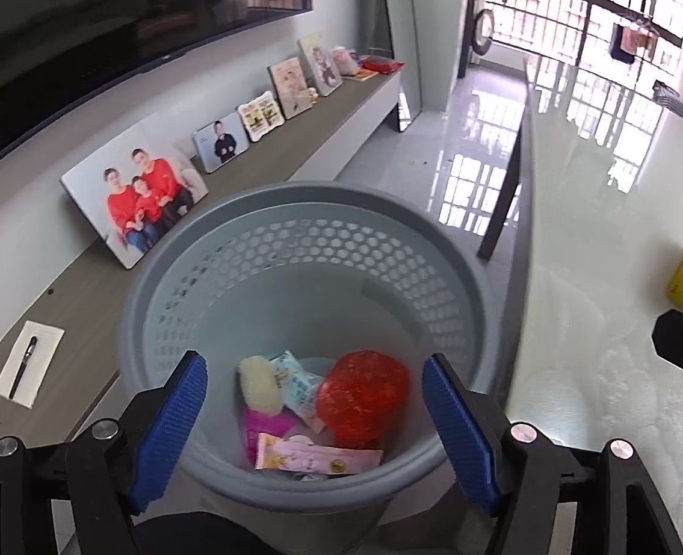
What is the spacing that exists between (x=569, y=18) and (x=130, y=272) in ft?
13.608

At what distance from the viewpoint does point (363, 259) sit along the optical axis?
0.369 metres

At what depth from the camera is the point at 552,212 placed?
287 millimetres

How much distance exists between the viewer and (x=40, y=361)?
20.35 inches

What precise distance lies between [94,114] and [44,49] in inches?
9.31

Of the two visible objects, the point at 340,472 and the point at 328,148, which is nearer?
the point at 340,472

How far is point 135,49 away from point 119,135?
196mm

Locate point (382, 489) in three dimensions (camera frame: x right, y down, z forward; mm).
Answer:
(22, 107, 164)

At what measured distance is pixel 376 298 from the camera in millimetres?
391

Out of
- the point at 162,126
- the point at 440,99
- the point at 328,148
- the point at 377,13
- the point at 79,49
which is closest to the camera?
the point at 79,49

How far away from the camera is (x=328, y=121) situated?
1153 millimetres

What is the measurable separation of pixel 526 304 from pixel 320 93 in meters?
1.279

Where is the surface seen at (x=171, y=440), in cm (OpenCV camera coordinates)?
(-4.2, 4.1, 7.9)

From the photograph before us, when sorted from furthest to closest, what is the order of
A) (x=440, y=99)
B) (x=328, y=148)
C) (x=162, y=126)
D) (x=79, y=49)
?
(x=440, y=99) → (x=328, y=148) → (x=162, y=126) → (x=79, y=49)

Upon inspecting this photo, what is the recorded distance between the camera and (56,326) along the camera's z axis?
57.3cm

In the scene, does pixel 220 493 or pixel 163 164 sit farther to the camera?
pixel 163 164

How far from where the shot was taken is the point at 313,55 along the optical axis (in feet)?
3.982

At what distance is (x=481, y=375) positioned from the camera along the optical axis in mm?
205

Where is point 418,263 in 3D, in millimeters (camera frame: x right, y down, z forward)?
(69, -12, 325)

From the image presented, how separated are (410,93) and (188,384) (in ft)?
7.240

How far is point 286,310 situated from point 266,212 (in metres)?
0.125

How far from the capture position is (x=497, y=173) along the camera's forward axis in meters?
1.741

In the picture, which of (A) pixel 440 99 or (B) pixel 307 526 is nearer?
(B) pixel 307 526
